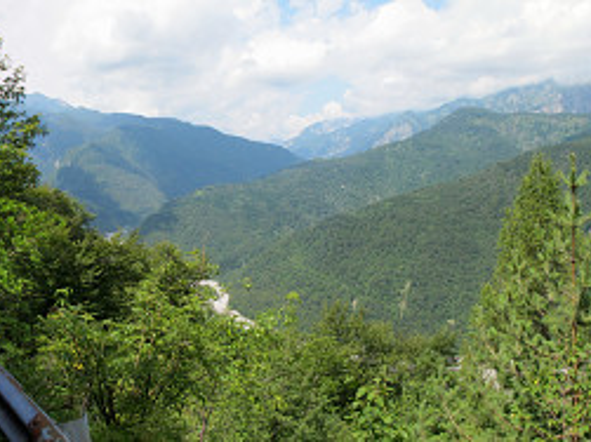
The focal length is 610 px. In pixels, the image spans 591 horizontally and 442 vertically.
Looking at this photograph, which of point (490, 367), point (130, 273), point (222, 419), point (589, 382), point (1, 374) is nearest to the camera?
point (1, 374)

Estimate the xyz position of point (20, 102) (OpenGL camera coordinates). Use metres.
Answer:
(-8.13, 3.60, -19.54)

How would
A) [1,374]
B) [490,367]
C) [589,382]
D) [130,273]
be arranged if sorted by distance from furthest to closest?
[130,273]
[490,367]
[589,382]
[1,374]

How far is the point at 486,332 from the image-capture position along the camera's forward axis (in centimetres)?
1198

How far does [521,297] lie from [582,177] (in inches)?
124

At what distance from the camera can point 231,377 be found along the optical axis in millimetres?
11345

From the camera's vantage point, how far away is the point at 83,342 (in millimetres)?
8317

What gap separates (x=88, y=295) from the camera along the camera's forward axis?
25416 millimetres

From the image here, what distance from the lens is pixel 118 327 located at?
30.2ft

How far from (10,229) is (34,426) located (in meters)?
9.91

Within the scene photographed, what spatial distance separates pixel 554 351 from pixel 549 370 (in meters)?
0.41

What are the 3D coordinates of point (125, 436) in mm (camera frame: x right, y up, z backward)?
(-1958, -2573, -7572)

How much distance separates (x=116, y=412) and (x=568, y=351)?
718cm

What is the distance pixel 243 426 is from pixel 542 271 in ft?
27.6

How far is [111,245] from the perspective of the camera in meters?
31.8

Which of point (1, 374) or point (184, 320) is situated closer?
point (1, 374)

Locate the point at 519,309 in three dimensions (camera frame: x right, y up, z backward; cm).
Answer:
(492, -192, -1275)

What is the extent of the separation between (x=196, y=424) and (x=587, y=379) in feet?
27.5

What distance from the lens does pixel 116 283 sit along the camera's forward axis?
27364 millimetres

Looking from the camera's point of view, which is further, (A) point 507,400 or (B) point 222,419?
(B) point 222,419

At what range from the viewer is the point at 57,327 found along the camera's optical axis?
8658 millimetres

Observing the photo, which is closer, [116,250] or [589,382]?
[589,382]

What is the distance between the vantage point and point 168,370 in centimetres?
931
